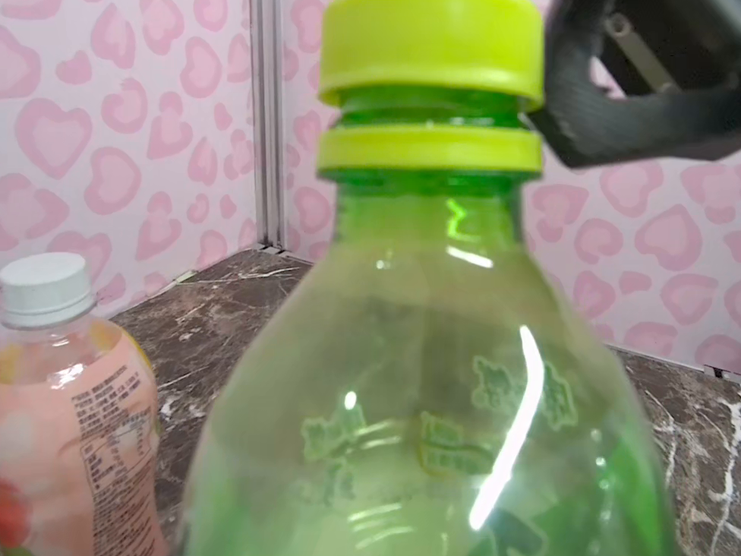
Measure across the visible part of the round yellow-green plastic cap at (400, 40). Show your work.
Actual size ~ 2.9 cm
Opposite edges: (322, 38), (542, 44)
Size in pixels = sqrt((542 - 322)**2 + (44 - 38)**2) = 220 px
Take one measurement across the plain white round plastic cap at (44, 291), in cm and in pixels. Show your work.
Actual size ~ 3.1 cm
Opposite edges: (36, 254), (52, 325)
Size in pixels = sqrt((52 - 36)**2 + (325 - 254)**2) = 73 px
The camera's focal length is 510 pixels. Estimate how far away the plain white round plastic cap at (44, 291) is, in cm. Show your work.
Distance = focal length * actual size / size in pixels = 510 * 3.1 / 73 = 21.7 cm
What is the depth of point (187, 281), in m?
0.651
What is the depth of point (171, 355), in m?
0.514
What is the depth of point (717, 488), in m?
0.405
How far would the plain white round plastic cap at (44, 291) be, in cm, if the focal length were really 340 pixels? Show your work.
Distance = focal length * actual size / size in pixels = 340 * 3.1 / 73 = 14.4 cm
